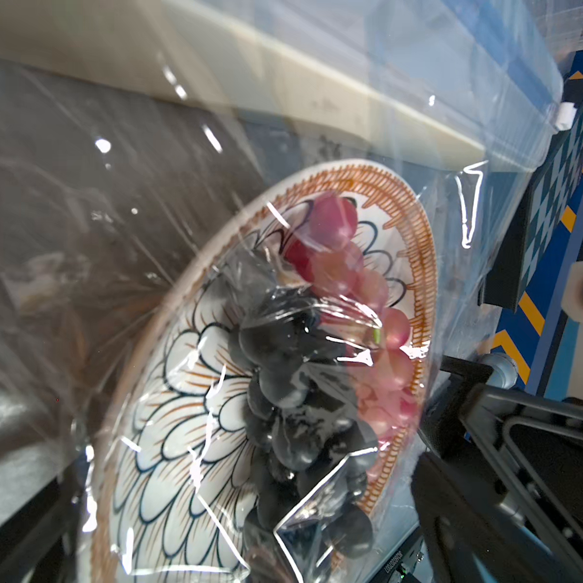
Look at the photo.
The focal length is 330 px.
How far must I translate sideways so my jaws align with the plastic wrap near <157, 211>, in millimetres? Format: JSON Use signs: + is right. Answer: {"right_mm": -34}
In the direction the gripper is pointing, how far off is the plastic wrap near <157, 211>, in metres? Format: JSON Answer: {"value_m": 0.045}
